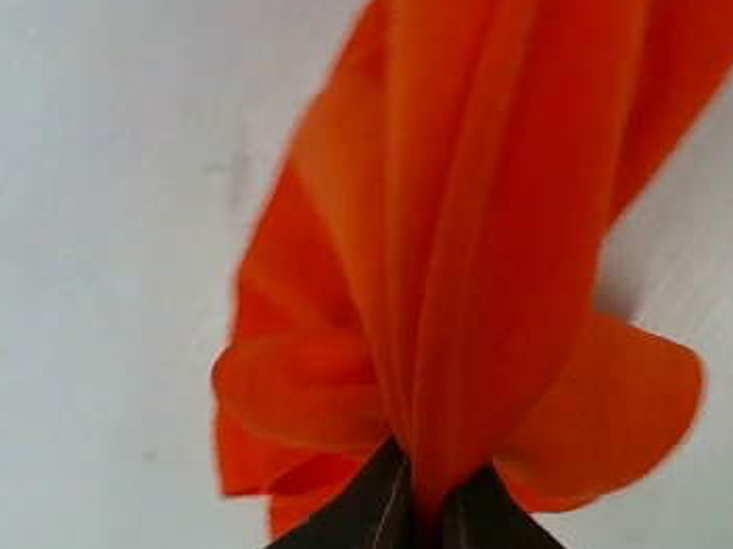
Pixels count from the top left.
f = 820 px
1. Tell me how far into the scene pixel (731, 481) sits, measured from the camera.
27 cm
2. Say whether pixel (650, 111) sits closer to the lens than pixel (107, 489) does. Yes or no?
Yes
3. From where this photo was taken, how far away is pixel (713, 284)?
26 cm
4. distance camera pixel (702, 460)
27 cm
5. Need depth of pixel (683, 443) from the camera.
27 cm
